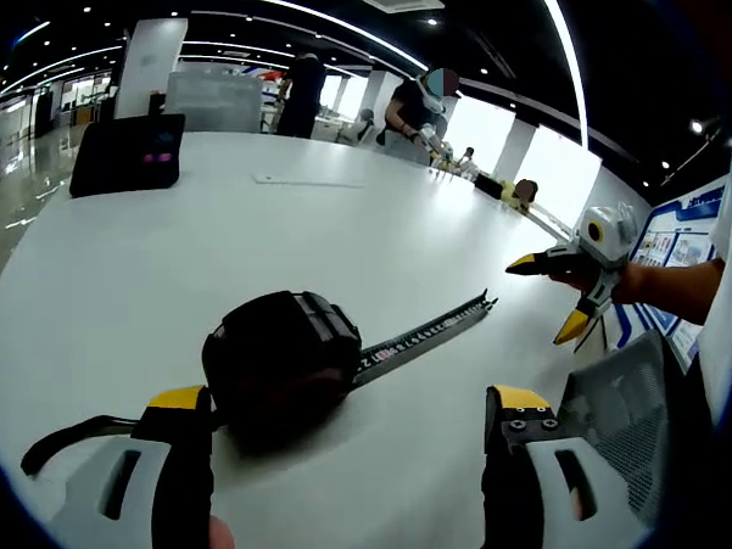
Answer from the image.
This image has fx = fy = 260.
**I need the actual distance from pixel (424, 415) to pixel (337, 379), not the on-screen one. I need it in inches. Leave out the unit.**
4.1

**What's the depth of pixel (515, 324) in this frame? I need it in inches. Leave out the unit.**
13.7

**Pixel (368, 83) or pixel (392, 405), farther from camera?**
pixel (368, 83)

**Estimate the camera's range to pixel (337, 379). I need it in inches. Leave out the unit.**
5.0

